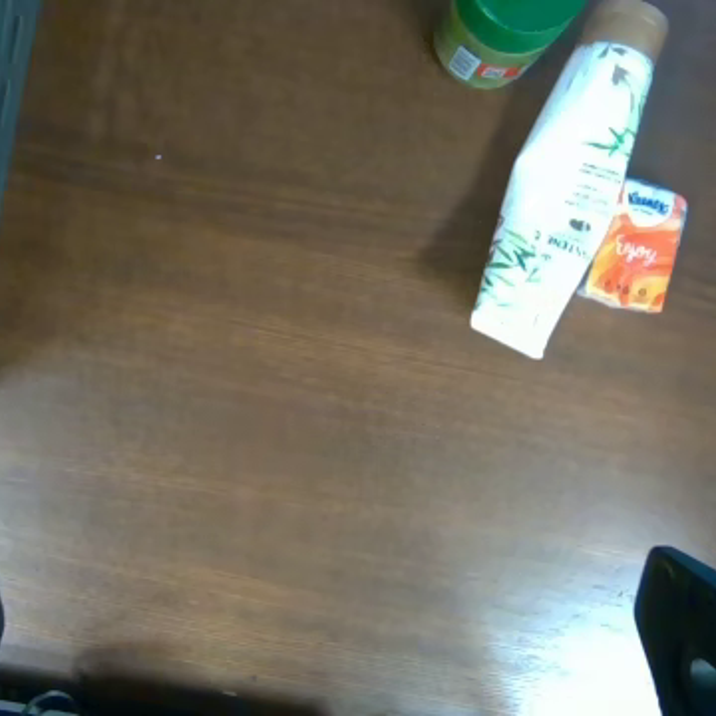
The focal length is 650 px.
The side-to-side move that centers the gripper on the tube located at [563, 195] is 0.144 metres right.
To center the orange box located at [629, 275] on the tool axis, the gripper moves 0.189 metres right and 0.057 metres down.
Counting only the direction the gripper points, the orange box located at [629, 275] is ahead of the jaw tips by 0.312 metres.
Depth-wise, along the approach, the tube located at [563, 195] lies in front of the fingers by 0.322 metres.
